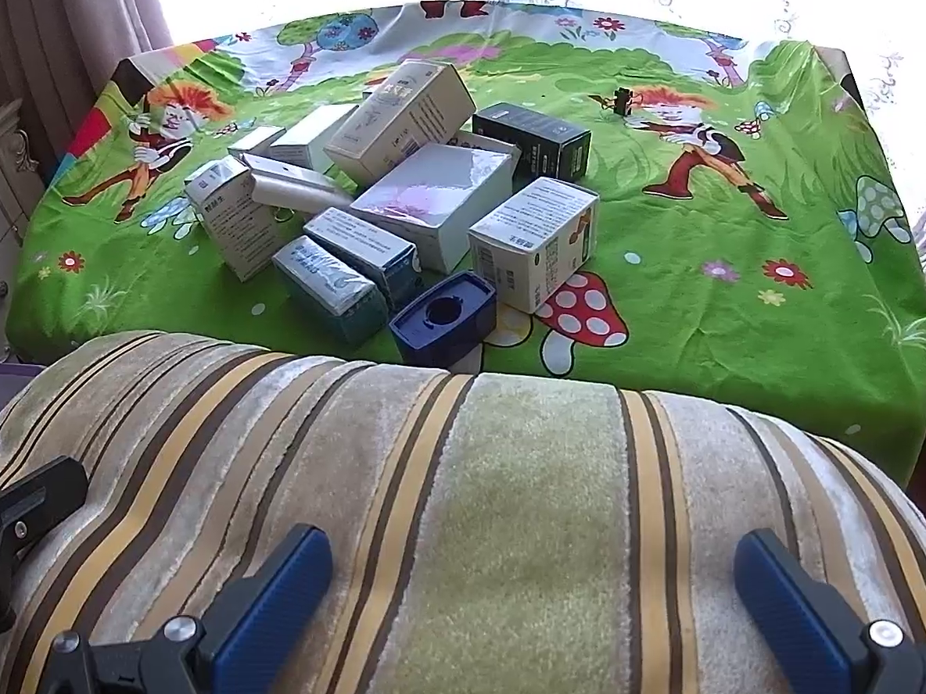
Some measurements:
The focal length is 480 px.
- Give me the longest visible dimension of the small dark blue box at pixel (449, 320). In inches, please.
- 2.1 in
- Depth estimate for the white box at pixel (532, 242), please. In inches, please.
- 8.8 in
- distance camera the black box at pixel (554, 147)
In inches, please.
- 11.7 in
